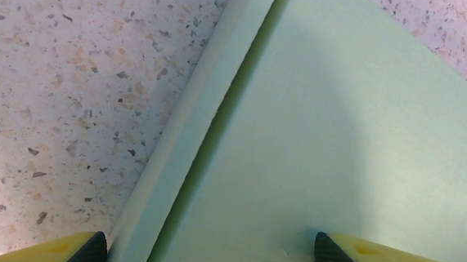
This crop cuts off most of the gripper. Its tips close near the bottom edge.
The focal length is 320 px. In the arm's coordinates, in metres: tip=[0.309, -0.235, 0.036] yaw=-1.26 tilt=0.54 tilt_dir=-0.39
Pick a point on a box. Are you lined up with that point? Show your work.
Box: at (328, 125)
Spot straight below the gripper: (209, 249)
Offset right in the image ≈ 0.031 m
Offset up in the image ≈ 0.036 m
Image right, in the arm's axes = (cos(yaw), sin(yaw)) = (cos(-1.26), sin(-1.26)) = (0.306, -0.952)
Image up, in the arm's axes = (-sin(yaw), cos(yaw)) = (0.952, 0.306)
Move = offset right × image right + offset up × image up = 0.031 × (0.306, -0.952) + 0.036 × (0.952, 0.306) = (0.044, -0.018) m
New position = tip + move = (0.309, -0.235) + (0.044, -0.018) = (0.353, -0.253) m
Length of the move = √(0.044² + (-0.018)²) = 0.048 m
Lined up (within 0.02 m)? 0.048 ≥ 0.02, so no
